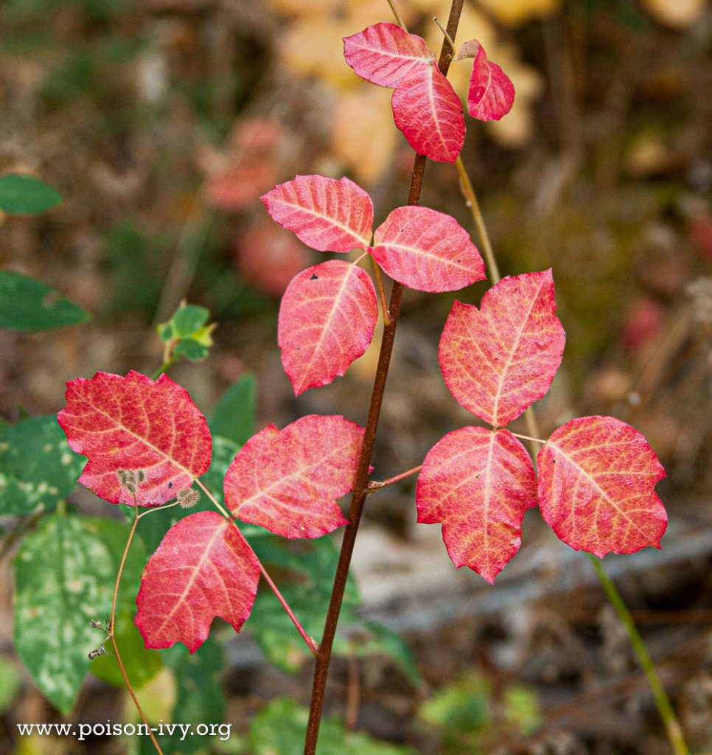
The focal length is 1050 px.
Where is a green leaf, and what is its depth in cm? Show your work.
Pixel: (60, 604)
Endpoints: (53, 703), (66, 515)
Span in the image = √((66 − 53)² + (703 − 515)²) = 188 px
Physical span ≈ 7.4 cm
Depth = focal length × physical span / span in the image = 1050 × 7.4 / 188 = 41.3 cm
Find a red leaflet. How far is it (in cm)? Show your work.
Pixel: (503, 348)
Endpoints: (472, 413), (540, 273)
Span in the image = √((540 − 472)² + (413 − 273)²) = 156 px
Physical span ≈ 5.0 cm
Depth = focal length × physical span / span in the image = 1050 × 5.0 / 156 = 33.7 cm
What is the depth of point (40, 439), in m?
0.416
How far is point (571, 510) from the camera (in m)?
0.332
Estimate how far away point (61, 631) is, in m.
0.406
